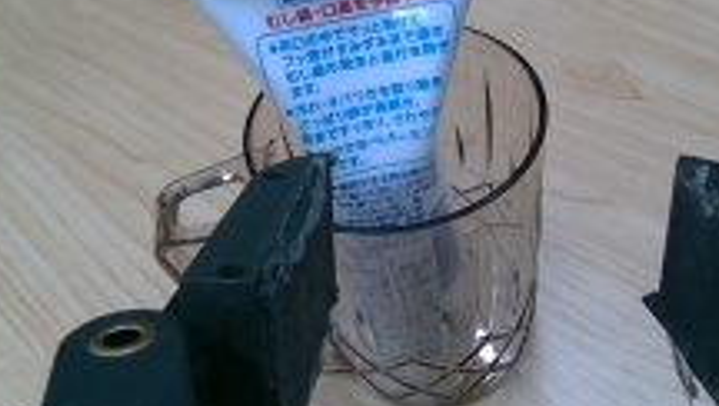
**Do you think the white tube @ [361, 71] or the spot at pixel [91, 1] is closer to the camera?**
the white tube @ [361, 71]

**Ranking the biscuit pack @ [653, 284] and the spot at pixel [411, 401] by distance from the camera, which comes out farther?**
I don't see any biscuit pack in this image.

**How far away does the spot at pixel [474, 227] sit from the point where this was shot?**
approx. 16.6 cm

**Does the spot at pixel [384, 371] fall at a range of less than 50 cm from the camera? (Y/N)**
Y

